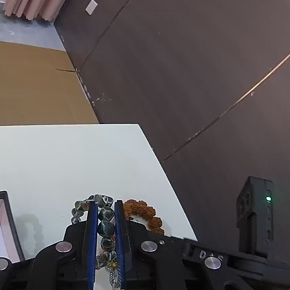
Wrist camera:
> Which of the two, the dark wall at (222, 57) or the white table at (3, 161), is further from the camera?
the dark wall
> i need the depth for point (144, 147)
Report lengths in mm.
392mm
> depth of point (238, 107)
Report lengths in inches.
24.6in
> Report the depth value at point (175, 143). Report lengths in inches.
30.9in
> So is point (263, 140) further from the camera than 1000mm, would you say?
no
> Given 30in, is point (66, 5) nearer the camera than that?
no
